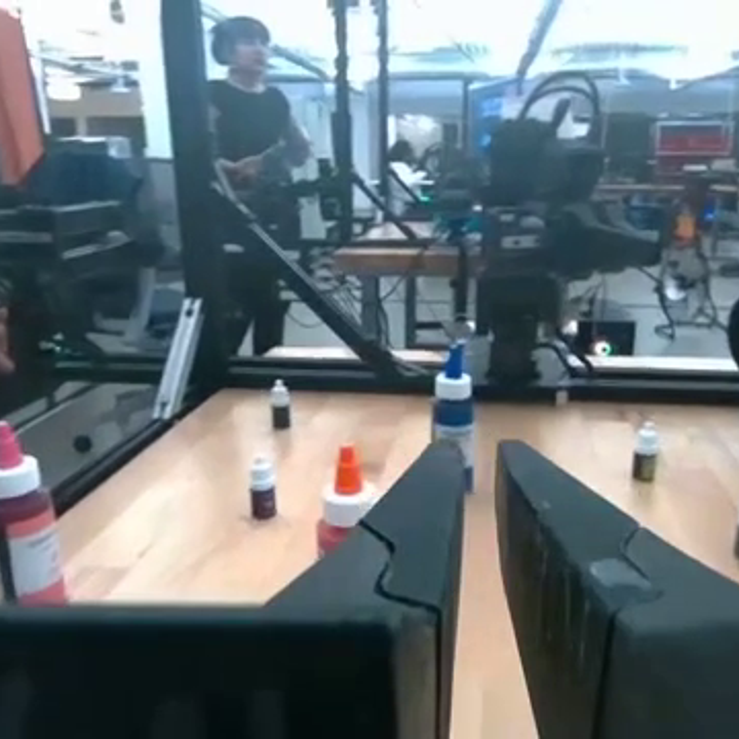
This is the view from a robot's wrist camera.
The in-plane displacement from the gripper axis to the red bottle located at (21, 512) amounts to 233 mm left and 151 mm down.
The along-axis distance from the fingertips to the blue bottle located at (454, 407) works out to 379 mm.
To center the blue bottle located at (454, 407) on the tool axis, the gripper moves 16 mm right and 159 mm down.
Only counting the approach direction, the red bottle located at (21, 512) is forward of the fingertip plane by 220 mm.
